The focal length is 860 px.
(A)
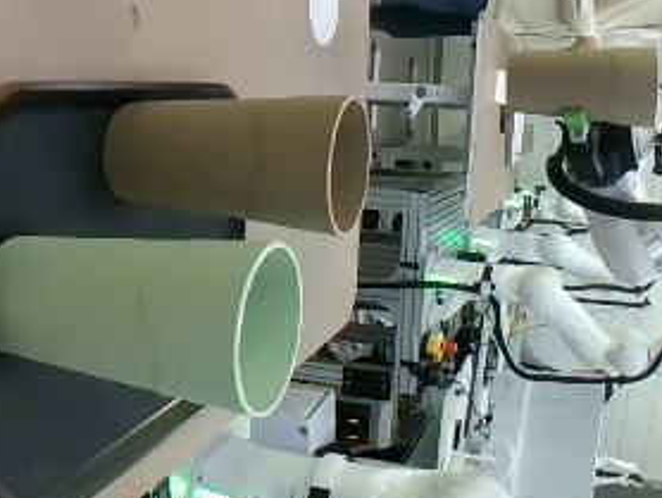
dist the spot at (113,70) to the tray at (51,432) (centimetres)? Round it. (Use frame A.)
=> 24
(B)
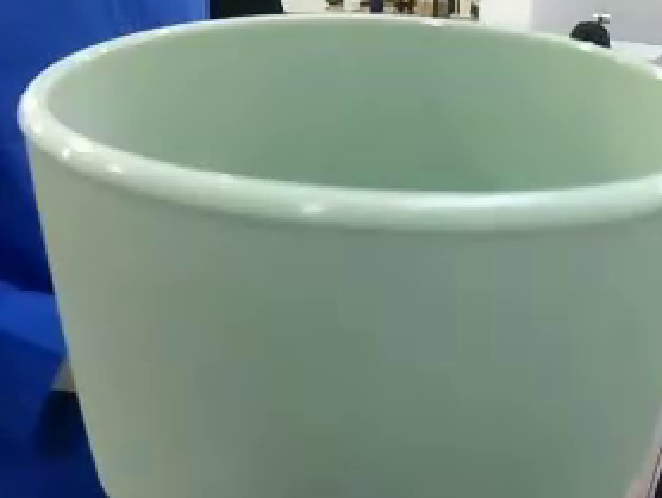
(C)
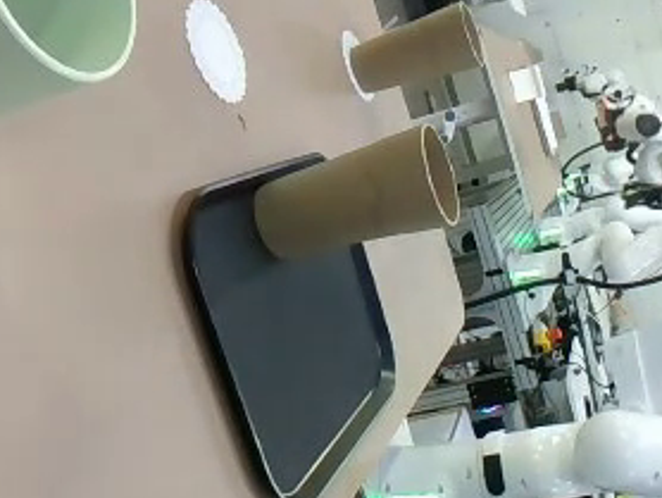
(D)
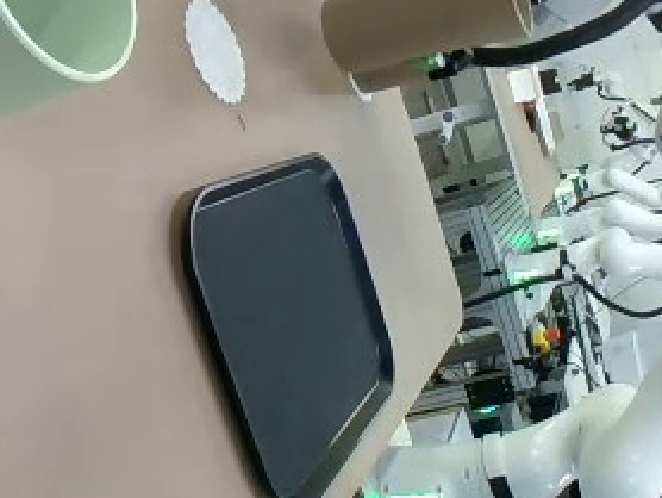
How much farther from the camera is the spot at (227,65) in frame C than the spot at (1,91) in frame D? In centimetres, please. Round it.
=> 47
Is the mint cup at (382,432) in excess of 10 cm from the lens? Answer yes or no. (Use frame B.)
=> No
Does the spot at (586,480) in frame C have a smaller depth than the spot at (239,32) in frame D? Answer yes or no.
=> No
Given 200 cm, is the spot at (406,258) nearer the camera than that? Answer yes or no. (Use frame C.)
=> Yes
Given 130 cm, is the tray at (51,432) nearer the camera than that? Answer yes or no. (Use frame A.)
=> Yes
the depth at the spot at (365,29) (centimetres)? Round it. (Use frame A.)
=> 109
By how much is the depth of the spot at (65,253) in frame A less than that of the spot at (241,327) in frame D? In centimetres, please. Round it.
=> 23
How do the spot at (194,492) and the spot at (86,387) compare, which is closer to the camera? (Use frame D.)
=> spot at (86,387)
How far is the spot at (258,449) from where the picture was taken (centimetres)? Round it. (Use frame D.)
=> 61
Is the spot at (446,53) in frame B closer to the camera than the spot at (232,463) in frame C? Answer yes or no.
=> Yes
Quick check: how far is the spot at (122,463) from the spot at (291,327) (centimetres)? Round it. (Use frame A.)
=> 21
